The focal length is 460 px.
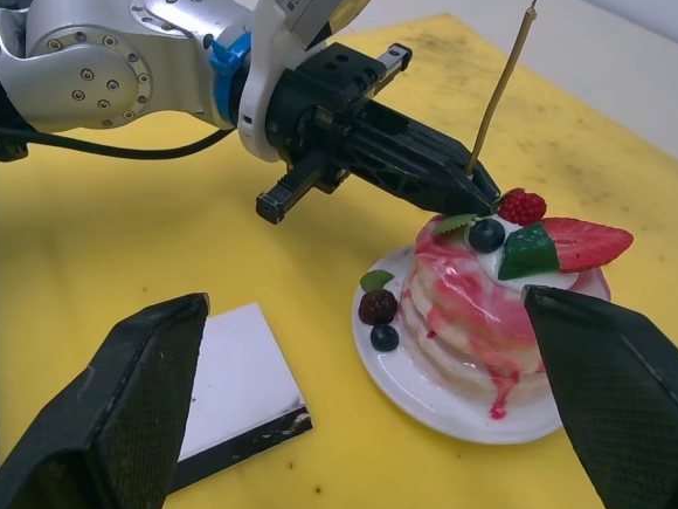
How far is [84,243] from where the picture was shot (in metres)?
0.272

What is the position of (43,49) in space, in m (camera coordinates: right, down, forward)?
(-0.134, -0.093, 0.201)

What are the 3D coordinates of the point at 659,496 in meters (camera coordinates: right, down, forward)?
(0.045, 0.034, 0.063)

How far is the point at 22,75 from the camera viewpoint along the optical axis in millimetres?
202

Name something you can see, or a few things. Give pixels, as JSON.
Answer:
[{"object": "candle", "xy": [500, 88]}]

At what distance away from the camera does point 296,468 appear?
200 mm

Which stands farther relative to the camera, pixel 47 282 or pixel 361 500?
pixel 47 282

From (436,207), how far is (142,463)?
0.168 meters

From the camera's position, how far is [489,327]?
0.185 m

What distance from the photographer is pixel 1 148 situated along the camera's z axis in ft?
0.729

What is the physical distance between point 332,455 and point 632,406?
0.160m

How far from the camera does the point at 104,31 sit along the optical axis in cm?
20.3

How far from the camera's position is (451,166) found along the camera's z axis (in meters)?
0.201

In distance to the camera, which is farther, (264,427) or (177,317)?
(264,427)

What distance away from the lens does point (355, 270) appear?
27.5cm

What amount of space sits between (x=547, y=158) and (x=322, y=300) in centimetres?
23.0

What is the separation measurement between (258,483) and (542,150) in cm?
32.5

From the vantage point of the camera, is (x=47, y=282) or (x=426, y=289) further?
(x=47, y=282)
